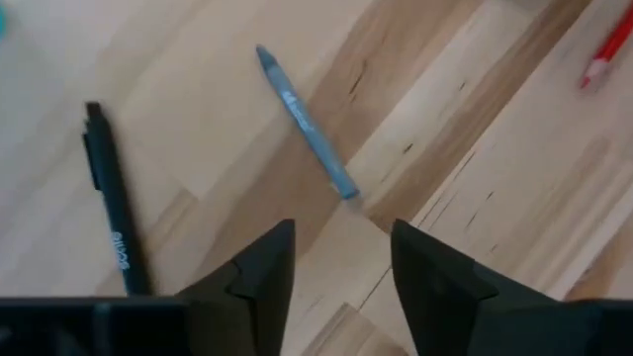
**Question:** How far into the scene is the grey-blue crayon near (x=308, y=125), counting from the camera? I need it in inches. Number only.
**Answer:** 6.4

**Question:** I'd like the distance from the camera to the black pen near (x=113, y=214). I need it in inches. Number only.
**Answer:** 6.1

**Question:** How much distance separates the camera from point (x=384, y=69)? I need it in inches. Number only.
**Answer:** 6.6

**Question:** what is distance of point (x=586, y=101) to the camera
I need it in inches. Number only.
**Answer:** 6.7

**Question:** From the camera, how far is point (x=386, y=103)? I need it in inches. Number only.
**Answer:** 6.6

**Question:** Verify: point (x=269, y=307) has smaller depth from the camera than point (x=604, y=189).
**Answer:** Yep

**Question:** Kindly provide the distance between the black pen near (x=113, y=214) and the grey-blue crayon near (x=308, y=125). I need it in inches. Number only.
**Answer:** 4.1

